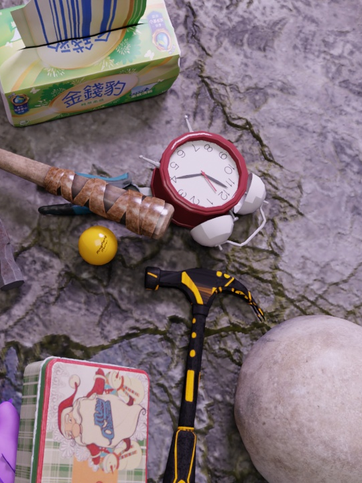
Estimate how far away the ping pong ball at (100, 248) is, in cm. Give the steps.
Endpoints: (97, 225), (97, 265)
Physical span ≈ 4.1 cm
Apparent span = 265 - 225 = 40 px
Focal length ≈ 620 px
Depth = focal length · physical span / apparent span = 620 · 4.1 / 40 = 63.5 cm
